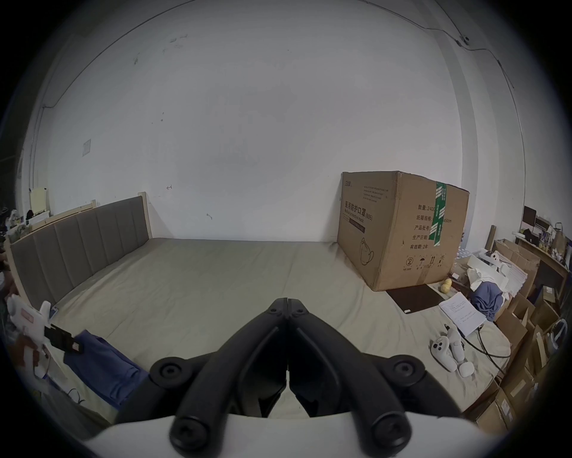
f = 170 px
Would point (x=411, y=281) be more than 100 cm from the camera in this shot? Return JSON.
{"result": false}
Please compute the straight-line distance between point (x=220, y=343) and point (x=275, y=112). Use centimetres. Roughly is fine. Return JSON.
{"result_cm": 123}
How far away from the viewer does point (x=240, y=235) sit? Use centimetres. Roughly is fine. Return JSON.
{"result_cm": 118}
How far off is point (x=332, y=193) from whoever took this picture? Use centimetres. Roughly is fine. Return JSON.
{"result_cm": 112}
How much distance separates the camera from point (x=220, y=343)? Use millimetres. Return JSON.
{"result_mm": 380}
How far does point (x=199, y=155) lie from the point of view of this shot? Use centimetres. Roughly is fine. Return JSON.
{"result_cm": 100}
